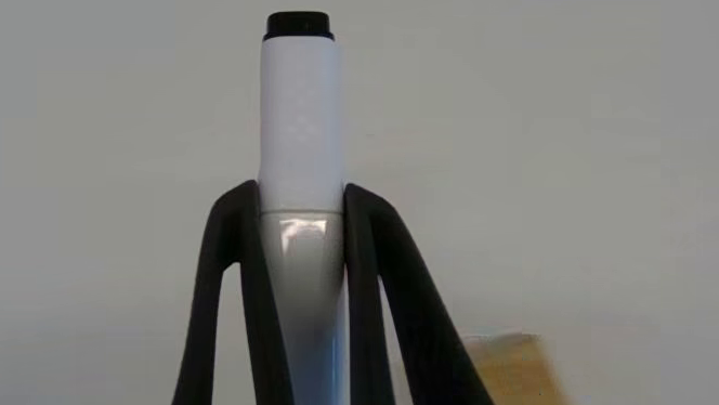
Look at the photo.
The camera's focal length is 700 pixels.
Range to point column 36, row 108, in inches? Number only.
9.4

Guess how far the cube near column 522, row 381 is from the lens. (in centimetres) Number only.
19.7

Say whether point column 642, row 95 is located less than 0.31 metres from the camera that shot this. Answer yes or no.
Yes

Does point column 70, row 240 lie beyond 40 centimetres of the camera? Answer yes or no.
No

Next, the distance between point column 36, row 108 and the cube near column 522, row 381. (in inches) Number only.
7.3

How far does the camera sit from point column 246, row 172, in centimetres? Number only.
23.4

